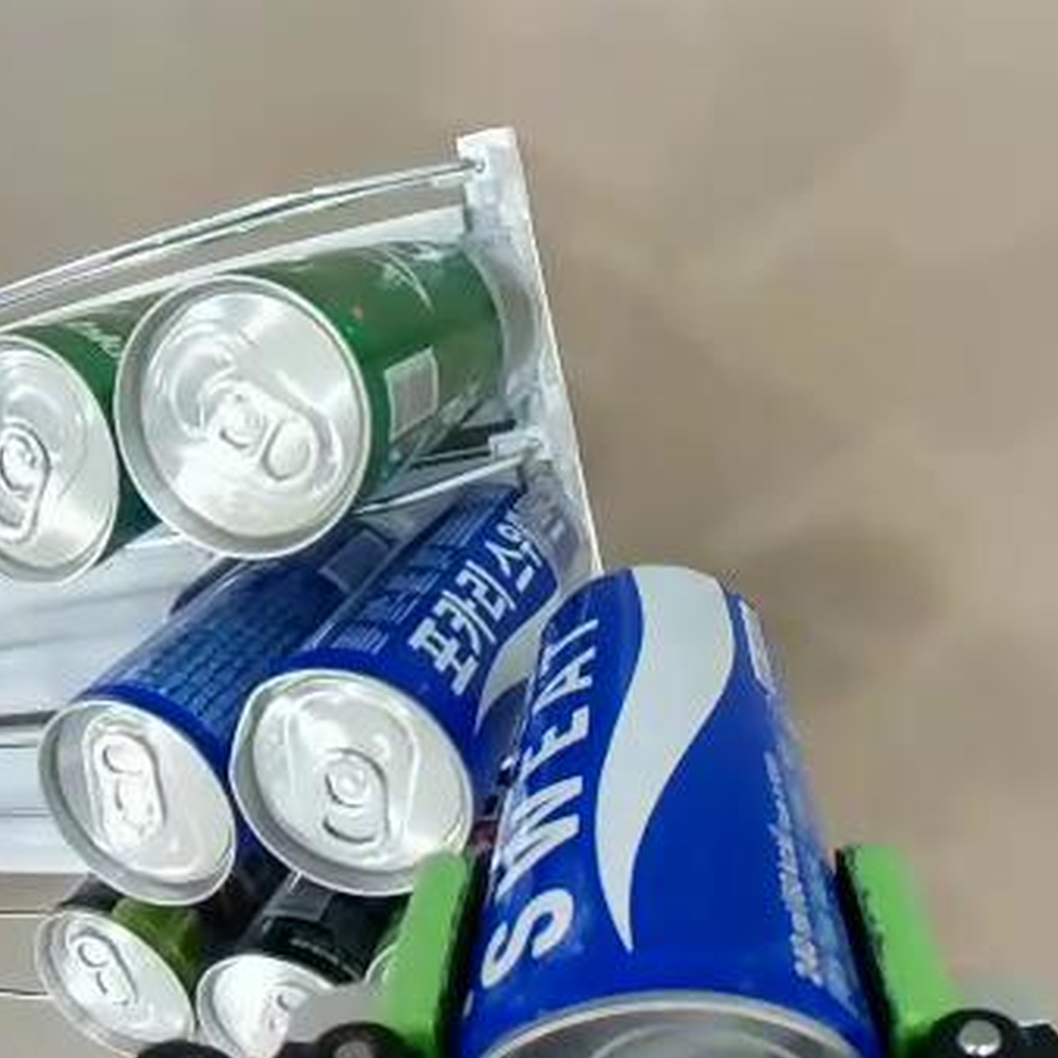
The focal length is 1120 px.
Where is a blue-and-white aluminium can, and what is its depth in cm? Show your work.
Position in the image: (658, 827)
Opposite edges: (483, 904), (848, 934)
Size in the image = √((848 − 483)² + (934 − 904)²) = 366 px
True size ≈ 4.4 cm
Distance = focal length × true size ÷ size in the image = 1120 × 4.4 ÷ 366 = 13.5 cm
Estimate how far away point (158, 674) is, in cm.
22.7
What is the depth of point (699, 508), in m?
0.34
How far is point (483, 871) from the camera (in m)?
0.15
